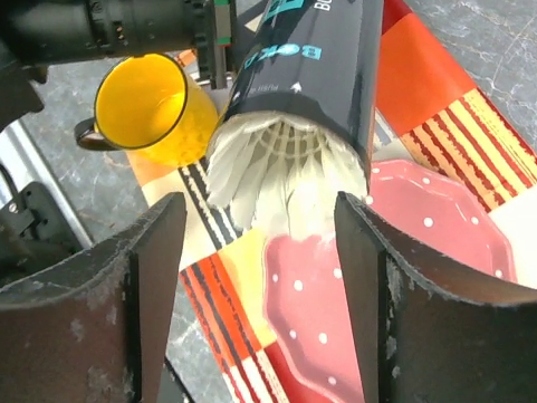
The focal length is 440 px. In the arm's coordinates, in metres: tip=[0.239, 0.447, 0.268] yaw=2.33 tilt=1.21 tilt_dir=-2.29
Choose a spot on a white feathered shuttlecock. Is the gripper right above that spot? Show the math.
White feathered shuttlecock: at (286, 165)
Where the gripper would land: (288, 223)
Error right in the picture ≈ 0.001 m
Error up in the picture ≈ 0.025 m
Picture right, in the arm's axes = (cos(yaw), sin(yaw)) = (cos(2.33), sin(2.33)) = (-0.688, 0.725)
Picture up, in the arm's axes = (-sin(yaw), cos(yaw)) = (-0.725, -0.688)
Move = error right · picture right + error up · picture up = 0.001 · (-0.688, 0.725) + 0.025 · (-0.725, -0.688) = (-0.019, -0.016) m
Target = tip + move = (0.239, 0.447) + (-0.019, -0.016) = (0.220, 0.431) m
Length of the move = √((-0.019)² + (-0.016)²) = 0.025 m
Lined up (within 0.02 m)? 0.025 ≥ 0.02, so no
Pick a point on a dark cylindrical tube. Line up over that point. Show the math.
Dark cylindrical tube: at (318, 19)
Where the gripper would land: (288, 223)
Error right in the picture ≈ 0.020 m
Error up in the picture ≈ 0.092 m
Picture right, in the arm's axes = (cos(yaw), sin(yaw)) = (cos(2.33), sin(2.33)) = (-0.688, 0.725)
Picture up, in the arm's axes = (-sin(yaw), cos(yaw)) = (-0.725, -0.688)
Move = error right · picture right + error up · picture up = 0.020 · (-0.688, 0.725) + 0.092 · (-0.725, -0.688) = (-0.080, -0.049) m
Target = tip + move = (0.239, 0.447) + (-0.080, -0.049) = (0.159, 0.398) m
Length of the move = √((-0.080)² + (-0.049)²) = 0.094 m
Lined up to begin with (within 0.02 m)? 0.094 ≥ 0.02, so no
